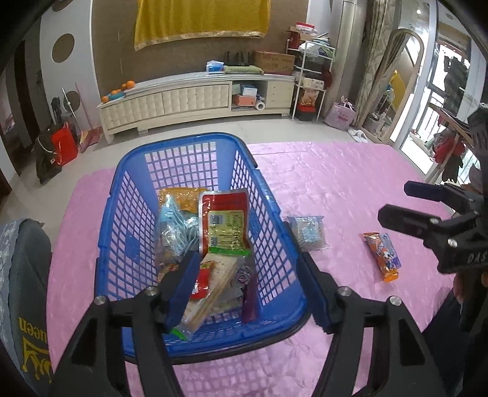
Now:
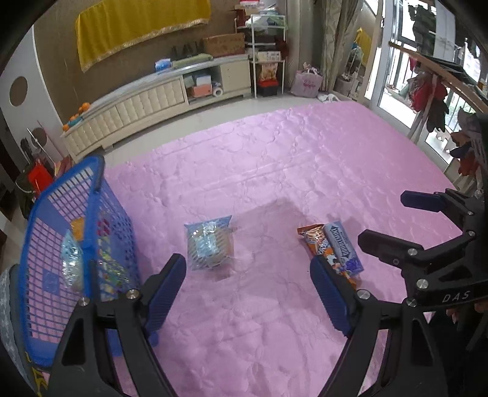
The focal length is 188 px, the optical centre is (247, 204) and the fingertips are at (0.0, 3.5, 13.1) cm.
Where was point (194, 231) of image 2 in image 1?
[300, 222]
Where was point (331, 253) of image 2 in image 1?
[386, 250]
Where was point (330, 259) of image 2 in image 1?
[386, 254]
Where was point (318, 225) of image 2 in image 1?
[376, 233]
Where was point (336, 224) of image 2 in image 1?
[386, 235]
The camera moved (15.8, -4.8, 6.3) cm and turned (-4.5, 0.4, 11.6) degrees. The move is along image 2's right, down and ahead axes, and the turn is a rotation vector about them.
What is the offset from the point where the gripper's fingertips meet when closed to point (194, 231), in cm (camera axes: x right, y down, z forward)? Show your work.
Same point in image 1: (300, 222)
Lens distortion: small
Without the rotation = (300, 222) rotated by (4.5, -0.4, -11.6) degrees = (300, 196)
Shift in x = 300 - 194 = 106 px
Pixels from centre = 300 - 247 = 53 px
Depth = (focal length * move right - pixels from centre * move ahead) / shift = (188 * 15.8 - 53 * 6.3) / 106 = (2970.4 - 333.9) / 106 = 2636.5 / 106 = 24.9 cm
Right of the camera: about -7.2 cm
Down from the camera: about 3.7 cm
Offset = (right, down, depth) - fingertips = (-7.2, 3.7, 24.9) - (0.0, 3.5, 13.1) = (-7.2, 0.2, 11.8) cm
Between the fingers? no
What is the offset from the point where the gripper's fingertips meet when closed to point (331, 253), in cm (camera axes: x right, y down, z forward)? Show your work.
Same point in image 1: (386, 250)
Lens distortion: too large to triangulate
Depth by eye: about 21.1 cm
Right of the camera: about 10.4 cm
Down from the camera: about 6.0 cm
Offset = (right, down, depth) - fingertips = (10.4, 6.0, 21.1) - (0.0, 3.5, 13.1) = (10.4, 2.5, 8.0) cm
Between the fingers? no
